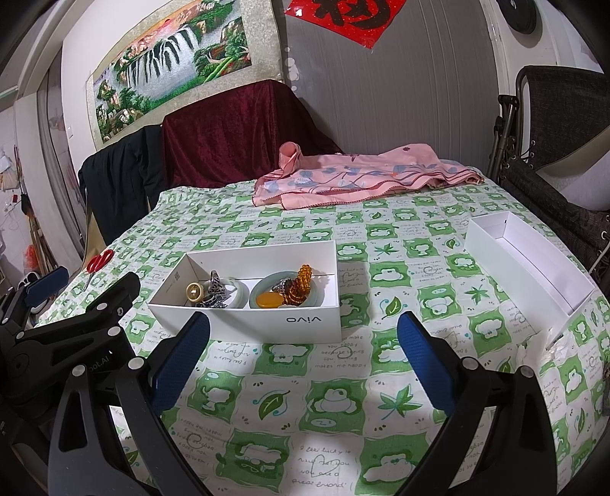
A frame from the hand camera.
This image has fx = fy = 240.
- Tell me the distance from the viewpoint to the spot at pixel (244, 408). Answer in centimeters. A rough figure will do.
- 14 centimeters or so.
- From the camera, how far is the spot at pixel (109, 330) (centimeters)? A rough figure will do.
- About 7 centimeters.
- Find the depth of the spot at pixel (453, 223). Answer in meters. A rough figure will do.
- The depth is 0.31 meters.
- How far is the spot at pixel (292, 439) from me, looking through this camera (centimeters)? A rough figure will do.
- Approximately 12 centimeters.
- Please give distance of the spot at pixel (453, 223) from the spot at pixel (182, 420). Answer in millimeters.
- Approximately 414 millimeters.
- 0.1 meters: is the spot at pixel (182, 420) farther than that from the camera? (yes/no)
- yes
